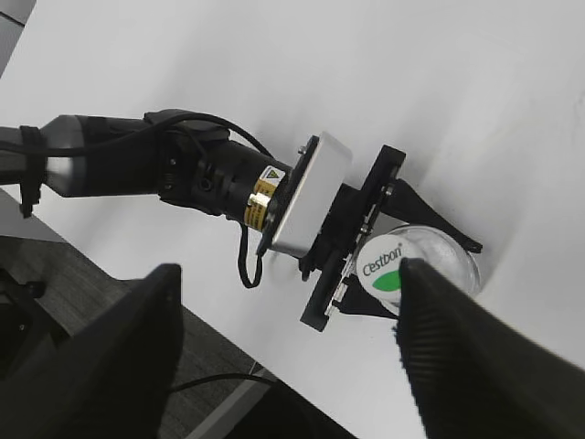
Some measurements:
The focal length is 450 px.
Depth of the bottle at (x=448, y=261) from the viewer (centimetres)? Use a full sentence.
The range from the camera to the bottle at (x=448, y=261) is 26.2 cm.
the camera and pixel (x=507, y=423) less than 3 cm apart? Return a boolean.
false
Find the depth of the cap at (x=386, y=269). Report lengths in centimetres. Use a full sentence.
The cap at (x=386, y=269) sits 21.6 cm from the camera.
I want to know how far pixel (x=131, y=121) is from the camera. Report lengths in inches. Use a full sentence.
Relative to the camera, pixel (x=131, y=121) sits at a depth of 12.6 in.
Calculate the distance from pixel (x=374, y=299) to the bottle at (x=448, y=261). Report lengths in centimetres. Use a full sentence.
The Euclidean distance from pixel (x=374, y=299) to the bottle at (x=448, y=261) measures 6.9 cm.
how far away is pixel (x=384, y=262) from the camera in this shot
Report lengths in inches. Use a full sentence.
The camera sees pixel (x=384, y=262) at a depth of 8.5 in.
